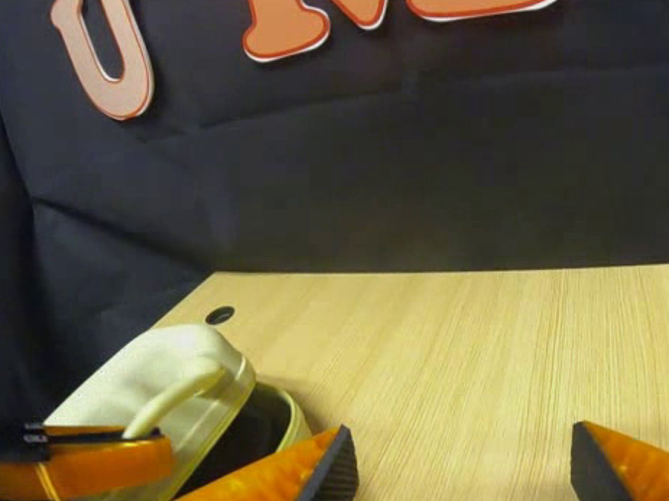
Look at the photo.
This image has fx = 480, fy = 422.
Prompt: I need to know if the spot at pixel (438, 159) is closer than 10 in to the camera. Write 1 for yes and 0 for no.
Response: 0

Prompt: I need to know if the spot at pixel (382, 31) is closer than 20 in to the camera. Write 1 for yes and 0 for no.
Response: 1

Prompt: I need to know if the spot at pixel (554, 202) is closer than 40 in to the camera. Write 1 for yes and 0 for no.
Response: 1

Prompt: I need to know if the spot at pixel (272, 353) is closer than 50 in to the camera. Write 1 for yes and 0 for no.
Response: 1

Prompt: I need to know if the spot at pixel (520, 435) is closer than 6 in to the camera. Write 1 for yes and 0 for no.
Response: 0

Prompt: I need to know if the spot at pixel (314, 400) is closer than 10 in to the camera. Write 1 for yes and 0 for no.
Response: 0

